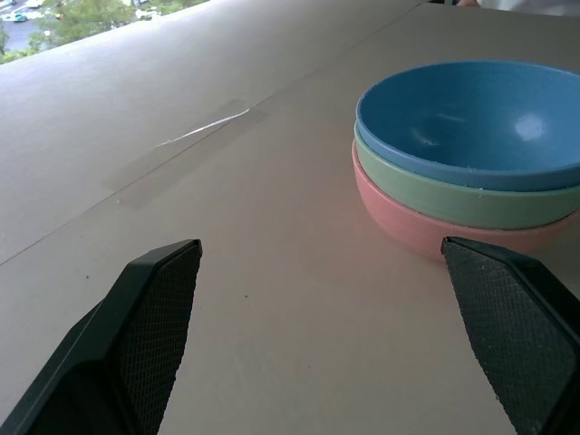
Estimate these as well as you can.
Input: Tell me how far into the scene pixel <316, 36> sits, measured from the camera.
Output: ~53.7 cm
Input: How far into the scene is pixel <360, 120>, counting from the camera?
Output: ~20.0 cm
Input: Pixel <247, 317> farther than pixel <501, 206> by?
Output: ~3.8 cm
